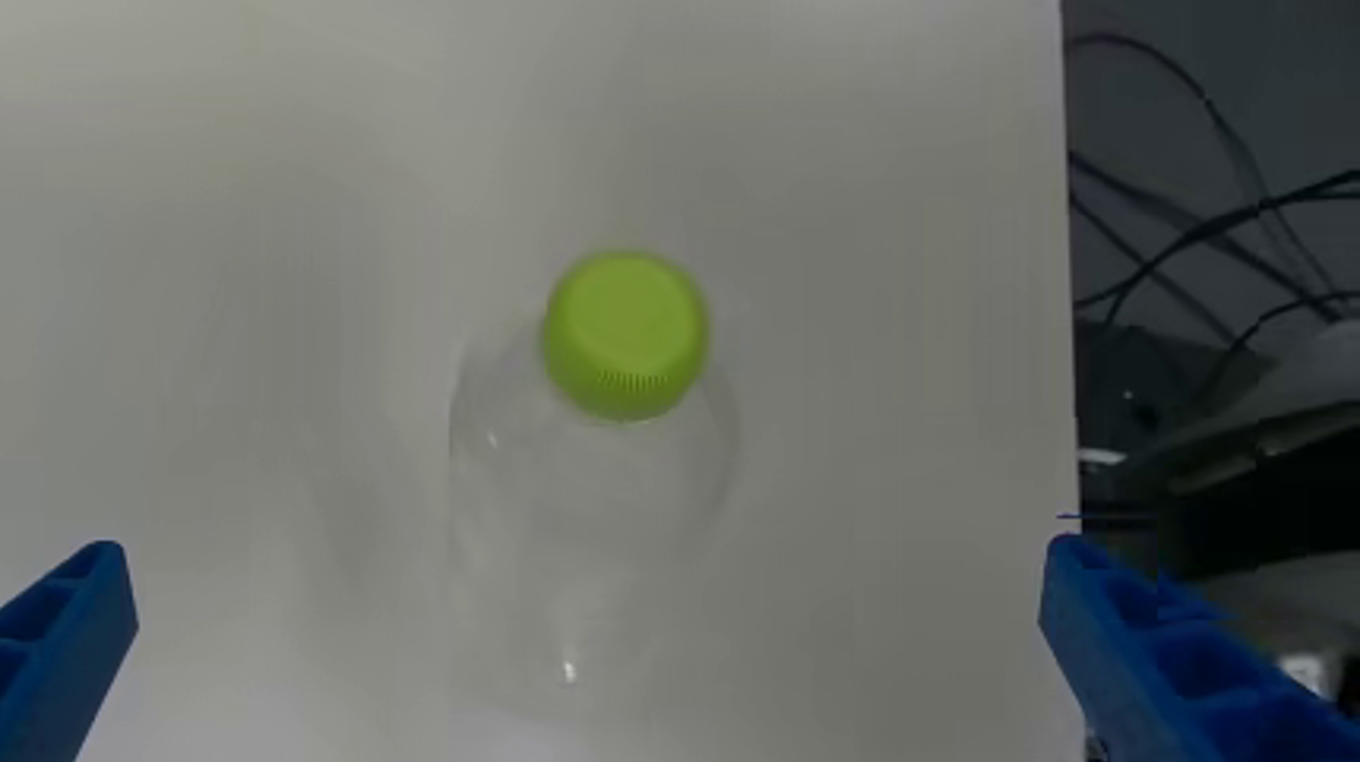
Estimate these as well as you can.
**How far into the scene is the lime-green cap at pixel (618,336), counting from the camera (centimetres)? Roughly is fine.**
23cm.

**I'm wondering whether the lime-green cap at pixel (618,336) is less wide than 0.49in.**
No.

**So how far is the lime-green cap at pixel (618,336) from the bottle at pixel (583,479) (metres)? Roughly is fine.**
0.04m.

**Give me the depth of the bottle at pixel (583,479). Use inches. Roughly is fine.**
10in.

